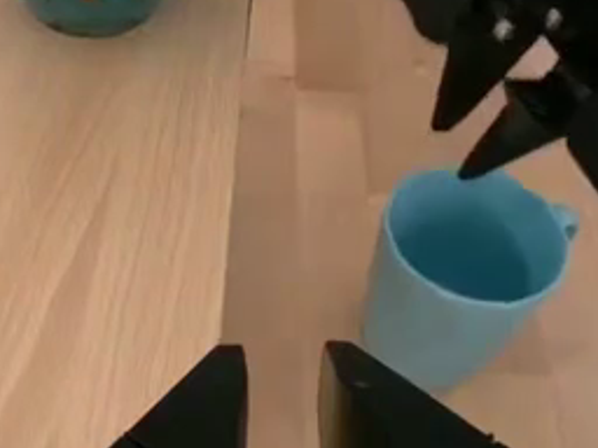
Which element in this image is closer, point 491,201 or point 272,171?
point 491,201

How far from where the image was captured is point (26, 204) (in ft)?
0.94

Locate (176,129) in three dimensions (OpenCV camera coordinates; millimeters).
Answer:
(-54, -40, 323)

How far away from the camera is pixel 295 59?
59.6 centimetres

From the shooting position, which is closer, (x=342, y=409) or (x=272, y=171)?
(x=342, y=409)

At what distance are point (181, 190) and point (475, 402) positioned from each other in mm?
221

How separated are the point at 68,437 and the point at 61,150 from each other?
12.8 cm

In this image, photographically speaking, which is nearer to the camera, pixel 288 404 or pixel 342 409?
pixel 342 409

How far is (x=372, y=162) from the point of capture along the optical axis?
0.54m

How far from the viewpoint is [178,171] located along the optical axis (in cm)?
30.8

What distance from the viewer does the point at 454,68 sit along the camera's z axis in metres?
0.36

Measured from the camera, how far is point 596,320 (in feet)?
1.56

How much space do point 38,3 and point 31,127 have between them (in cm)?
6.6

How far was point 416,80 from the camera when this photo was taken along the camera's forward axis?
60.0cm

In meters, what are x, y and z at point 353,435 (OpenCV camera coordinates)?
(0.006, 0.024, 0.085)

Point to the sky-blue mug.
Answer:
(463, 276)

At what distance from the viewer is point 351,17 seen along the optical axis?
64.1 cm

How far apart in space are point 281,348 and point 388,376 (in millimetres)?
343
